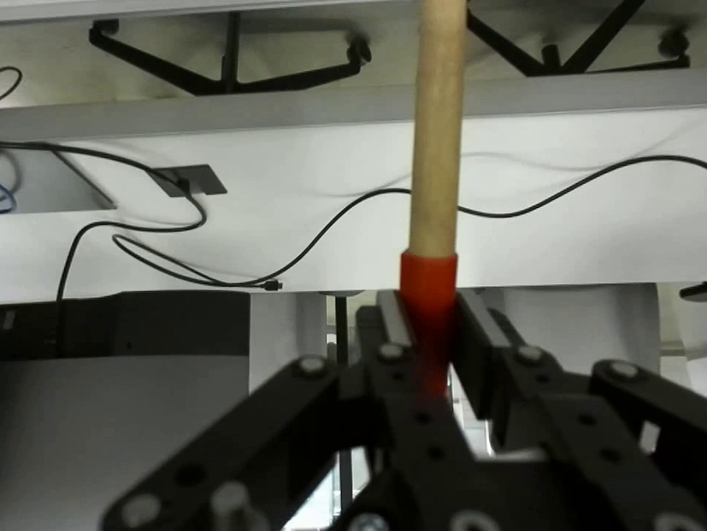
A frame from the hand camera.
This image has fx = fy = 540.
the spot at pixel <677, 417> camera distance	10.8 cm
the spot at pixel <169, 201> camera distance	66.4 cm
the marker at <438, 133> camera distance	15.5 cm
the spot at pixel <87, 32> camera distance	140.7 cm
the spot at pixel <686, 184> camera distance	64.1 cm
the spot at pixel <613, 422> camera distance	9.9 cm
